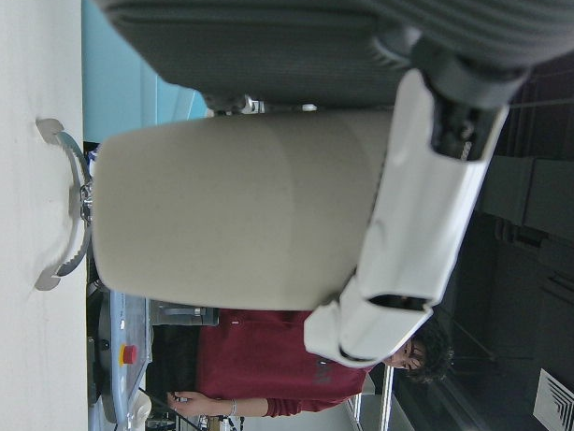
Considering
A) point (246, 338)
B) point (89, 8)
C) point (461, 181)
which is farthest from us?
point (246, 338)

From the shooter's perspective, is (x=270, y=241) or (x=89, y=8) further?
(x=89, y=8)

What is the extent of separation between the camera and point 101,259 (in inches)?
4.65

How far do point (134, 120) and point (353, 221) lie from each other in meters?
0.49

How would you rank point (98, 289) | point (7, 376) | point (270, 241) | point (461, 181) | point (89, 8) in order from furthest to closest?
point (98, 289) > point (89, 8) > point (7, 376) > point (270, 241) > point (461, 181)

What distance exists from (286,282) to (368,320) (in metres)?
0.03

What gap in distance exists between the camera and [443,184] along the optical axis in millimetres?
77

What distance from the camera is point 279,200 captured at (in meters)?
0.11

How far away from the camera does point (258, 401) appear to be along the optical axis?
56.66 inches

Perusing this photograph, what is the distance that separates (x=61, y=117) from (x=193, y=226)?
1.394 ft

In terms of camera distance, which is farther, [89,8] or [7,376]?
[89,8]

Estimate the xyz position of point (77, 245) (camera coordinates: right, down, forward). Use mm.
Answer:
(-252, 36, 516)

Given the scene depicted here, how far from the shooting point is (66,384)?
0.50m

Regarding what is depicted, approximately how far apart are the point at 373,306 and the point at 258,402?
1.48m

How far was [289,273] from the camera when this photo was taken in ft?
0.36

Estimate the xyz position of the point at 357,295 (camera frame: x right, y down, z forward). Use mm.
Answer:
(16, 18, 97)

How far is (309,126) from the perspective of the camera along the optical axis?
115 millimetres

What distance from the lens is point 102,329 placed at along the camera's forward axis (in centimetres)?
65.0

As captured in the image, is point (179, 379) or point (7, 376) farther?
point (179, 379)

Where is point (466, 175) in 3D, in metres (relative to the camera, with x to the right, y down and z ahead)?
(0.032, -0.007, 0.076)

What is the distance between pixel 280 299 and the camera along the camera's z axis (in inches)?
4.55

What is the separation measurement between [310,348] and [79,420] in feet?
1.80
